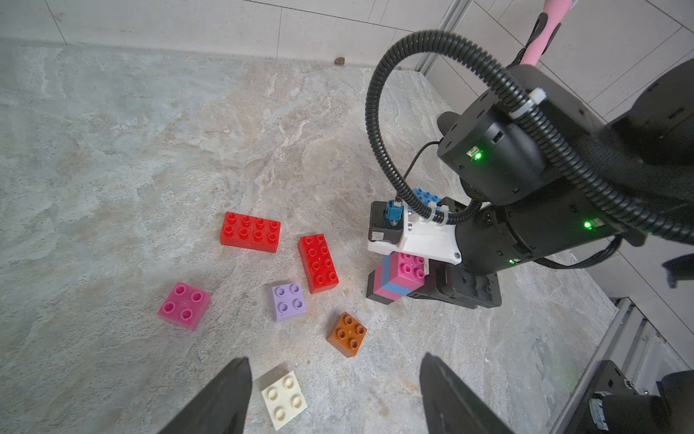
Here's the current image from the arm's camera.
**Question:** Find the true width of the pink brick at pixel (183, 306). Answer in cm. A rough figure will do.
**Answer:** My estimate is 3 cm.

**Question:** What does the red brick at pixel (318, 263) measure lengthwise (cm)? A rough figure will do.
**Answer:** I'd put the red brick at pixel (318, 263) at 6 cm.

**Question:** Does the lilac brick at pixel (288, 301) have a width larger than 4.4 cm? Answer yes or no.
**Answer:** no

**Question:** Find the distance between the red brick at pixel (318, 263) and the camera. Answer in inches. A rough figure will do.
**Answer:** The red brick at pixel (318, 263) sits about 11 in away.

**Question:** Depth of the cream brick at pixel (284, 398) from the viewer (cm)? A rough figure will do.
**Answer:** Its depth is about 21 cm.

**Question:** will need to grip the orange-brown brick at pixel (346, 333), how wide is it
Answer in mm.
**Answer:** About 34 mm, judging by the image.

